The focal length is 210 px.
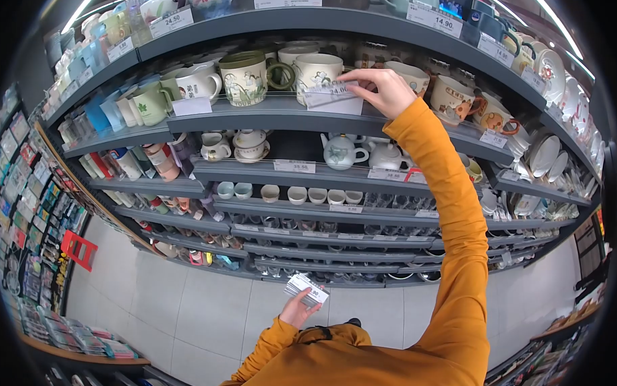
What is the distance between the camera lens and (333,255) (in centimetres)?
97.0

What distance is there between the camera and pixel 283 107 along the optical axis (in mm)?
382

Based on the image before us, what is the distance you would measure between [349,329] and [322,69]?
2.325 feet

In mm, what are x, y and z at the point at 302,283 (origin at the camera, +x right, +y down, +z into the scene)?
(-14, 226, 484)

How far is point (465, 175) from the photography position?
25.5 cm

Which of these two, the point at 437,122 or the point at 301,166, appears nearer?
the point at 437,122

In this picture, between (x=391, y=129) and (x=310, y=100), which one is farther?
(x=310, y=100)

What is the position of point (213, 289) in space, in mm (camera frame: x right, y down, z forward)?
(-741, 754, 1364)

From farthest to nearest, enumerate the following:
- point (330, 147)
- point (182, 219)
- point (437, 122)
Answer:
1. point (182, 219)
2. point (330, 147)
3. point (437, 122)

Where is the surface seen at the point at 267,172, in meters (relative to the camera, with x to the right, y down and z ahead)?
(-0.103, -0.053, 0.519)

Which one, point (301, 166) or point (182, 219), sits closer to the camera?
point (301, 166)

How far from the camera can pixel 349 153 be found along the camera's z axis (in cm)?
48.0

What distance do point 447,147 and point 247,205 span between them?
1.928 feet

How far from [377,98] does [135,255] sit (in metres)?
2.42

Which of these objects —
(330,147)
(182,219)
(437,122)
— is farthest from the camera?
(182,219)

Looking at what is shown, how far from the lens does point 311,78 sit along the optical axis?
320mm

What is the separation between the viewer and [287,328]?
1.266 ft

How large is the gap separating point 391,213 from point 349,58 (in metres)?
0.51

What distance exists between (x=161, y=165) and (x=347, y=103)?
25.39 inches

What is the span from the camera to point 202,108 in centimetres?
36.1

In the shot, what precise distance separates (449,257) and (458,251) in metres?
0.02

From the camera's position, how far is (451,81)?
328mm

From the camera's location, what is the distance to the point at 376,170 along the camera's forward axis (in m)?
0.48
